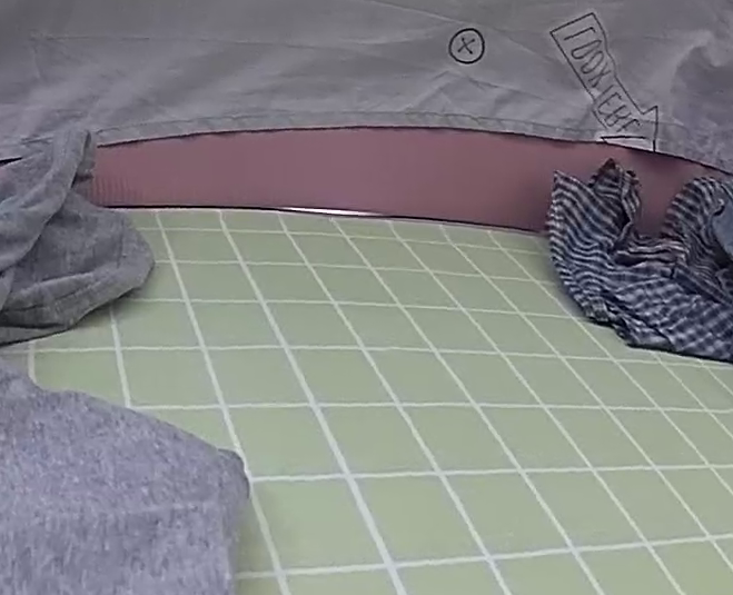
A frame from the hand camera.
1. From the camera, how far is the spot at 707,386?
About 457 millimeters
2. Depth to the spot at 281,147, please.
About 541 millimeters
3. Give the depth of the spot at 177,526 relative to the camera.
About 181 millimeters
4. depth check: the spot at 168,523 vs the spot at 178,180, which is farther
The spot at 178,180
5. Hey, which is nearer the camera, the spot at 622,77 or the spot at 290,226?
The spot at 290,226
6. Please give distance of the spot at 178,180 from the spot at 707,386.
About 343 millimeters
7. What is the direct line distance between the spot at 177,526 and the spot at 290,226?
About 351 millimeters
